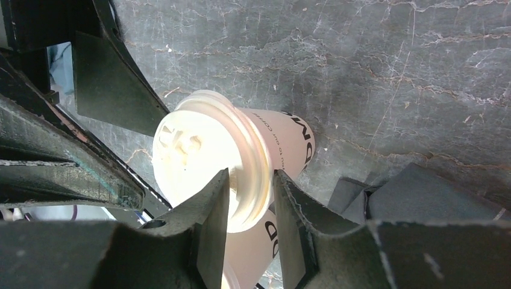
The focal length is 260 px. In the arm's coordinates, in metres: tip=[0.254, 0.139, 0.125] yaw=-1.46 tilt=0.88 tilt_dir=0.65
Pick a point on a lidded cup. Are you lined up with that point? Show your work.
Lidded cup: at (199, 156)
Going straight down, the gripper lands at: (251, 174)
Offset right in the picture ≈ -0.036 m
Offset up in the picture ≈ 0.007 m
Picture right, in the arm's axes = (cos(yaw), sin(yaw)) = (cos(-1.46), sin(-1.46)) = (0.111, -0.994)
Picture up, in the arm's axes = (-sin(yaw), cos(yaw)) = (0.994, 0.111)
Move = offset right * picture right + offset up * picture up = -0.036 * (0.111, -0.994) + 0.007 * (0.994, 0.111) = (0.003, 0.037) m
New position = tip + move = (0.254, 0.139) + (0.003, 0.037) = (0.257, 0.176) m
Length of the move = sqrt(0.003^2 + 0.037^2) = 0.037 m
Lined up (within 0.02 m)? 0.037 >= 0.02, so no
